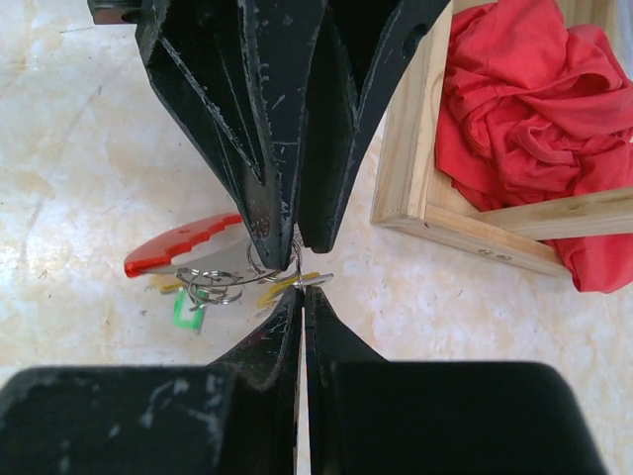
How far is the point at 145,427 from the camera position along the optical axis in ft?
0.100

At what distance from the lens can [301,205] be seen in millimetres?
143

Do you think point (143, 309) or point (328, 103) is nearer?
point (328, 103)

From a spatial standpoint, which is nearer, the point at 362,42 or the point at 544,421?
the point at 544,421

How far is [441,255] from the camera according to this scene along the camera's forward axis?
36.0 cm

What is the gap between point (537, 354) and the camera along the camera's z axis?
1.321ft

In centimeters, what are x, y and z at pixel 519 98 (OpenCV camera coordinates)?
(16.9, -11.8, 31.8)

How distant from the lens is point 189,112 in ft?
0.424

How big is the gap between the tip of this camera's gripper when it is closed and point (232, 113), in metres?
0.071

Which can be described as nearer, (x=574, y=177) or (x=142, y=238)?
(x=142, y=238)

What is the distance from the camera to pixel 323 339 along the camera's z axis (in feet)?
0.298

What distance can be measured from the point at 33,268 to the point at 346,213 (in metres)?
0.221

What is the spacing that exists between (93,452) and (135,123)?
274mm

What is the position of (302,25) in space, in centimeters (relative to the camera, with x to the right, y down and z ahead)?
(-0.3, -4.4, 7.9)

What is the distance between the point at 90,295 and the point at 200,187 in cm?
10.0

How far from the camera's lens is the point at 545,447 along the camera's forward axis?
0.030 meters

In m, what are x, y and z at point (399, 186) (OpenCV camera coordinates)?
(0.065, -0.042, 0.303)

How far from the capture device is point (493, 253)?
34.8cm

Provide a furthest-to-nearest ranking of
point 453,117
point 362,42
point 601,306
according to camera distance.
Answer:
point 601,306, point 453,117, point 362,42

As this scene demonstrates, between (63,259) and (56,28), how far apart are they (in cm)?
15.0

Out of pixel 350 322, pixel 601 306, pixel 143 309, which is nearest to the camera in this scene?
pixel 143 309

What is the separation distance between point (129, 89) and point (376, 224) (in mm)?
210

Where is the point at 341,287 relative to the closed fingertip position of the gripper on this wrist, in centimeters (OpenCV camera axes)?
(2.4, 1.8, 16.7)

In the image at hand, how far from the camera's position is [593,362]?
43.9cm

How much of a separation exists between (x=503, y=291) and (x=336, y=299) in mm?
190

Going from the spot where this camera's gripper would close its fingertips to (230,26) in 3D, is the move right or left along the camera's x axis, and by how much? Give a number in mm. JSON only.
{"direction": "left", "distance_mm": 19}

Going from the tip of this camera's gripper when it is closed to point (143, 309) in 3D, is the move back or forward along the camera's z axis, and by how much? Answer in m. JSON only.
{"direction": "forward", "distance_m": 0.106}
